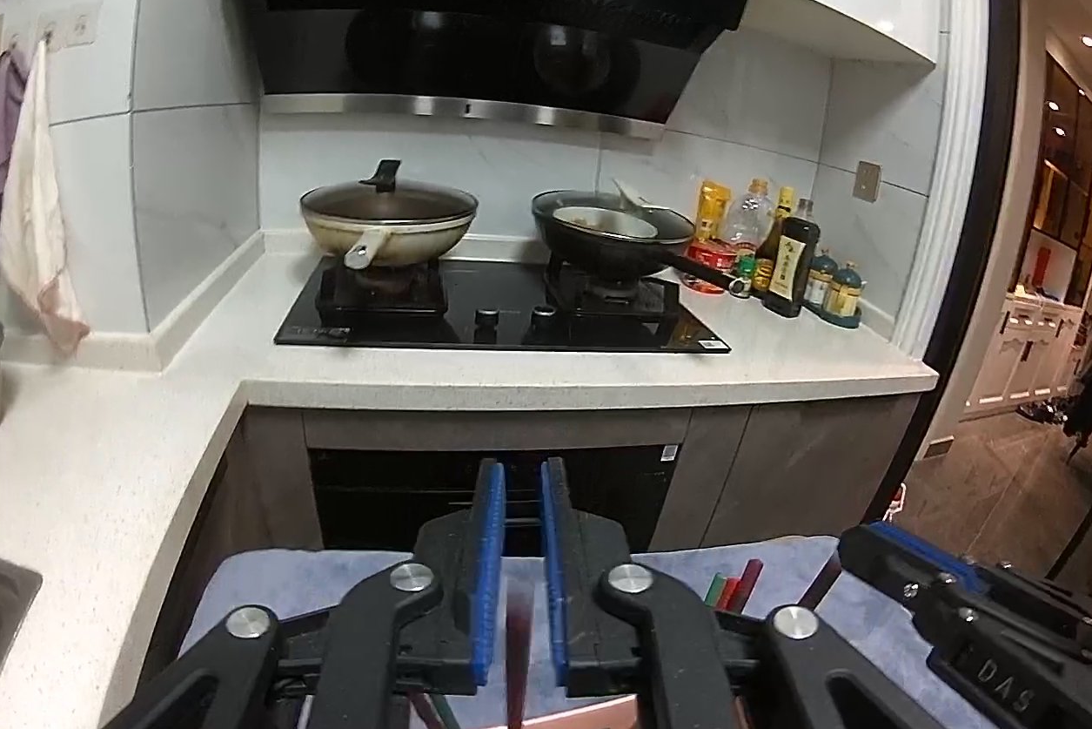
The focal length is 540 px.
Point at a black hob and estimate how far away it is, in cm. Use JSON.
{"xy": [456, 305], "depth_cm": 96.1}
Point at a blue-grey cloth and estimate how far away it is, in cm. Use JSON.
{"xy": [291, 583], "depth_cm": 44.1}
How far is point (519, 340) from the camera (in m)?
0.85
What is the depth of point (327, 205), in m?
0.85
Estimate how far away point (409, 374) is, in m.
0.73
